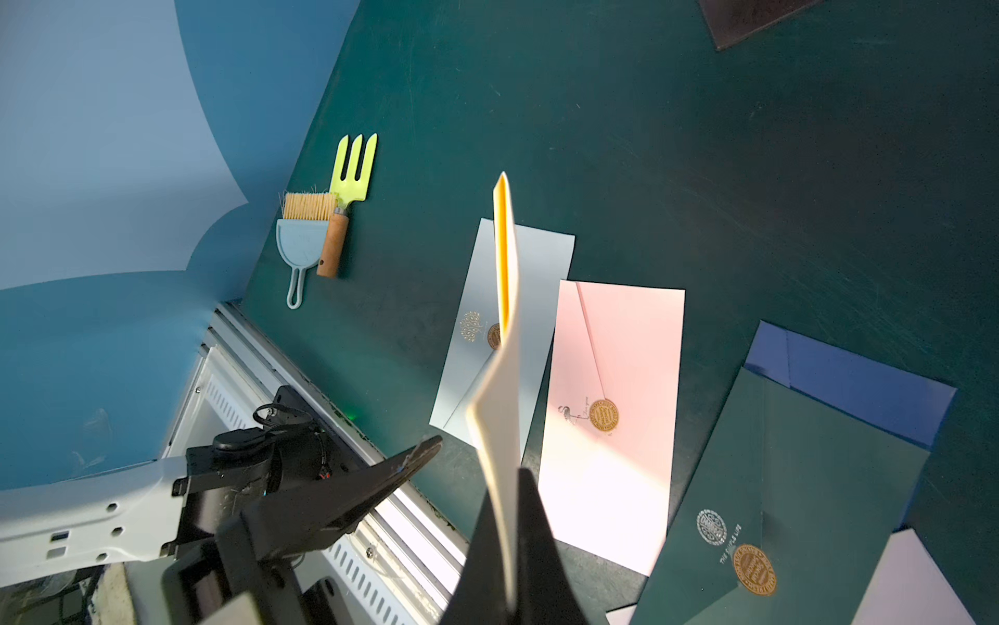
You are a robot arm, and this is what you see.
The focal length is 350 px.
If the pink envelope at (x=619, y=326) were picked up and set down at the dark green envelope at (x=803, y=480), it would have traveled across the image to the right.
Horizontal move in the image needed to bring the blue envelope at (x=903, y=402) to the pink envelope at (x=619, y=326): left.
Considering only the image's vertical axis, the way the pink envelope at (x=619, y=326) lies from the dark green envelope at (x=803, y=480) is up.
